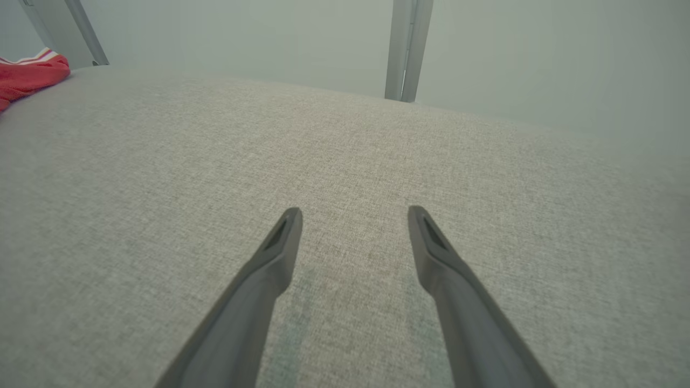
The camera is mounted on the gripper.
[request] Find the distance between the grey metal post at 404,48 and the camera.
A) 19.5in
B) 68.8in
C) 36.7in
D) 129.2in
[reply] A
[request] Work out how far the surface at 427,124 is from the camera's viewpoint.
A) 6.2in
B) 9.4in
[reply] B
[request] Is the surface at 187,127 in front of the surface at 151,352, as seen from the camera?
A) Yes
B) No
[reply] B
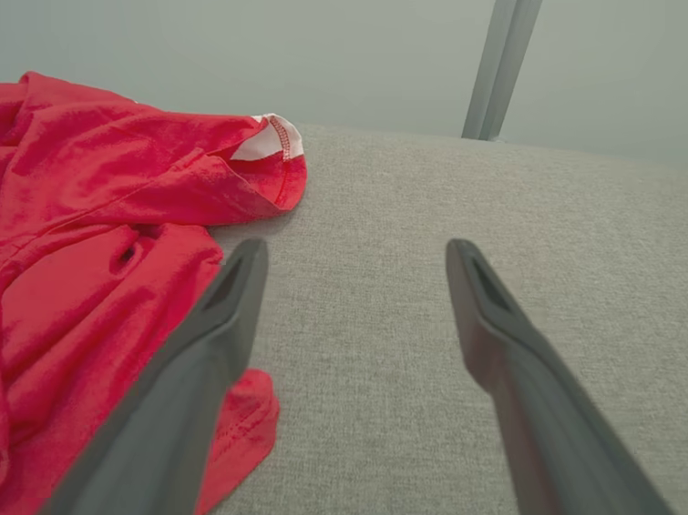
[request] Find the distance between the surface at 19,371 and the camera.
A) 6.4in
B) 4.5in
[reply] A
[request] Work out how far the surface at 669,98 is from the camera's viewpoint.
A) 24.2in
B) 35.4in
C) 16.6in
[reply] A
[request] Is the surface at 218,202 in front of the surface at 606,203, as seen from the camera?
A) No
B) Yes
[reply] B
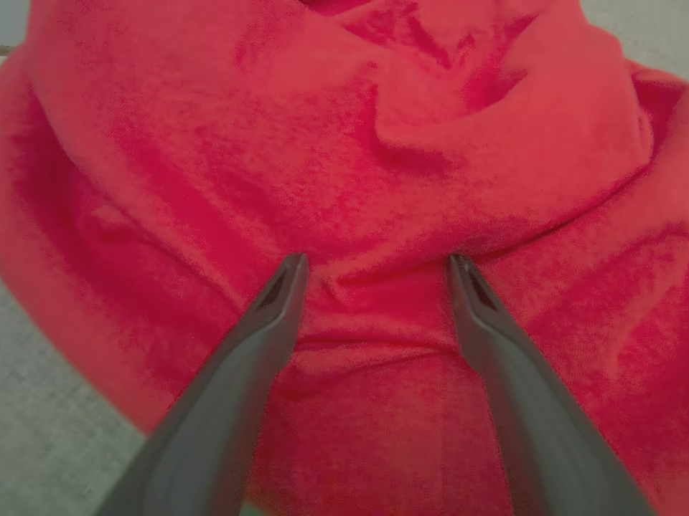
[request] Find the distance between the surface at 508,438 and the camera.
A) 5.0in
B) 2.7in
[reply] B
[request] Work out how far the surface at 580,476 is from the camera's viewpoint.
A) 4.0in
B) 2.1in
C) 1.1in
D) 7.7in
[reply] B
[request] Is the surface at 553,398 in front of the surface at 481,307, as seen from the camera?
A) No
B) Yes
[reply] B
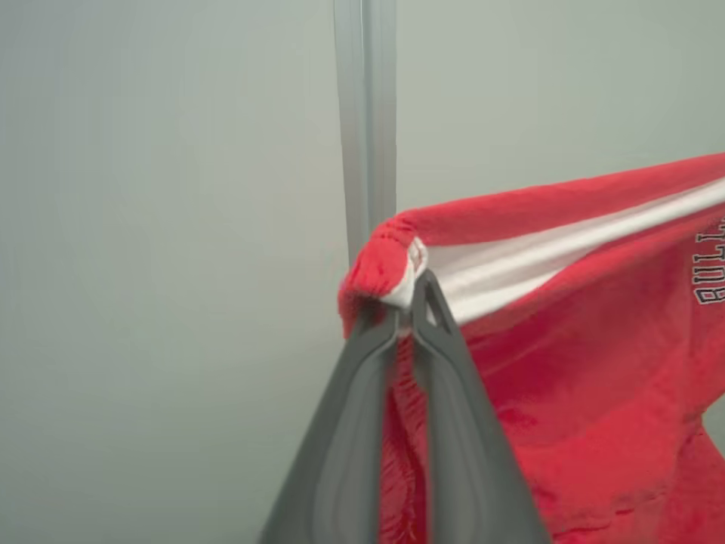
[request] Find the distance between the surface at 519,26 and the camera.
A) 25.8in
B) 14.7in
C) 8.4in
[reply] B
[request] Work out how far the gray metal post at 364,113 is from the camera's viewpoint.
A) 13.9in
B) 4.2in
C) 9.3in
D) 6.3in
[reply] A
